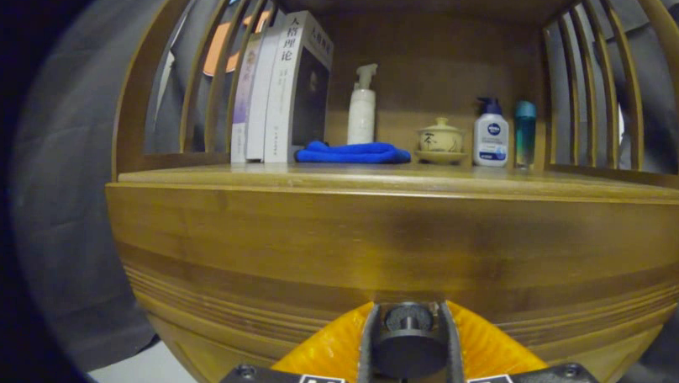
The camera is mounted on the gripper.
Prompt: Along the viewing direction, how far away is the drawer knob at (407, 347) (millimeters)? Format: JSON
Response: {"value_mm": 92}

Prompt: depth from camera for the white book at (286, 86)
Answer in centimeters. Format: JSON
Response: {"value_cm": 33.8}

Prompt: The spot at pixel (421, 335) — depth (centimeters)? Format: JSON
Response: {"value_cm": 9.1}

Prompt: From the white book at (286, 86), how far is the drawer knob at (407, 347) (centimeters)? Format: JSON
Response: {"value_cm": 35.6}

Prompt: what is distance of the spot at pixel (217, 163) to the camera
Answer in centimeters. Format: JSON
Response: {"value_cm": 34.8}

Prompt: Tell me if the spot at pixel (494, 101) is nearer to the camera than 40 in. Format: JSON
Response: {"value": true}

